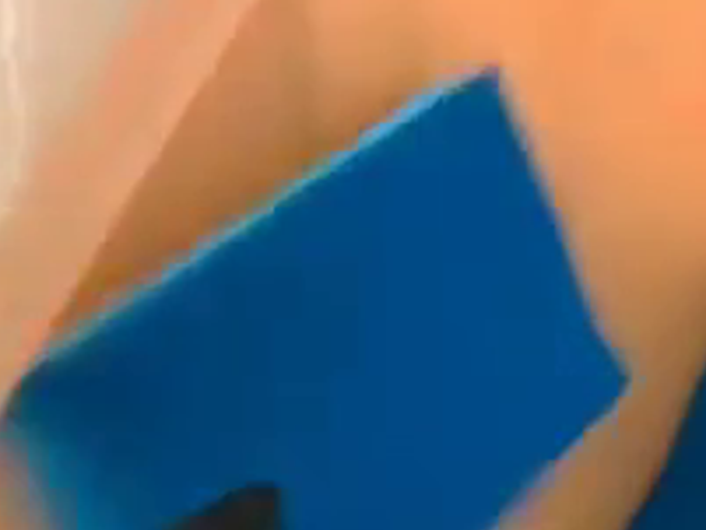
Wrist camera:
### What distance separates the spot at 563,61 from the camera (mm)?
215

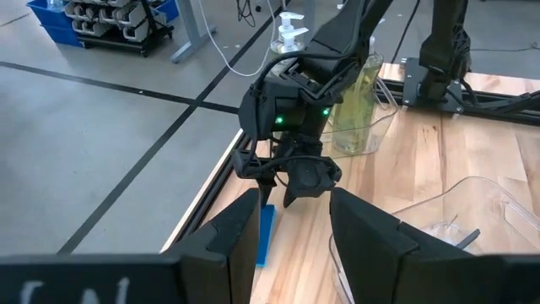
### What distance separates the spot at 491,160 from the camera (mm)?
522

